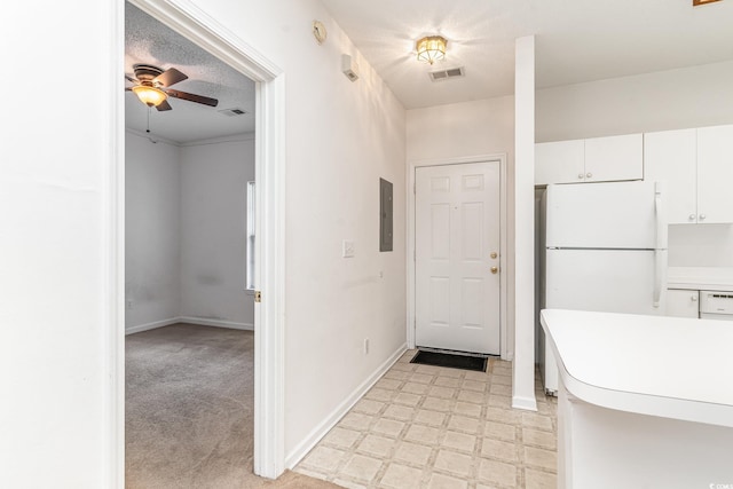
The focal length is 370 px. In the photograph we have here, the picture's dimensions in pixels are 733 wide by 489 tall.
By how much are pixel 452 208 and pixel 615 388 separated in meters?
3.28

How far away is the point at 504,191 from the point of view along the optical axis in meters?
3.67

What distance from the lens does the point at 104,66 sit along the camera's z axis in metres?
1.05

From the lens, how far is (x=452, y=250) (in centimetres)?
389

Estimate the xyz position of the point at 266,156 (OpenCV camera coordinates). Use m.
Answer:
(-0.50, -0.44, 1.84)

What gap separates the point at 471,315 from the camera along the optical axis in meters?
3.83

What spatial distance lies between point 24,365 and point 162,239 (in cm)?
470

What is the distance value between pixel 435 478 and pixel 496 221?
2.54 m

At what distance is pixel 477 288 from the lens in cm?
381

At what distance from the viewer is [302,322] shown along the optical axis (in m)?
2.07

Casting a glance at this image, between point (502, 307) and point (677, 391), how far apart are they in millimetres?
3142

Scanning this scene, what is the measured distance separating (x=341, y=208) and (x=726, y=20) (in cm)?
283

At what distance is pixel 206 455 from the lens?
2.03m

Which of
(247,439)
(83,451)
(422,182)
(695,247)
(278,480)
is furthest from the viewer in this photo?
(422,182)

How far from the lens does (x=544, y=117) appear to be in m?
3.48

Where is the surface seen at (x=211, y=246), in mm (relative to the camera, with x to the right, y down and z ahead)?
(-2208, 33, 5207)

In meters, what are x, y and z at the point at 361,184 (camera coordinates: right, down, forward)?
(-0.04, -0.47, 2.89)

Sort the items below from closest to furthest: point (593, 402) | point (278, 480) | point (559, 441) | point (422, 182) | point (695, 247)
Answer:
point (593, 402) < point (559, 441) < point (278, 480) < point (695, 247) < point (422, 182)

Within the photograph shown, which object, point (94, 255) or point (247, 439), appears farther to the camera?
point (247, 439)

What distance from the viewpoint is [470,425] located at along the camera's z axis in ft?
7.79

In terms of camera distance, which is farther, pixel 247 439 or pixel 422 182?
pixel 422 182

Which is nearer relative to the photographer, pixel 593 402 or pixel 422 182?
pixel 593 402

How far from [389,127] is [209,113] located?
2.17 m
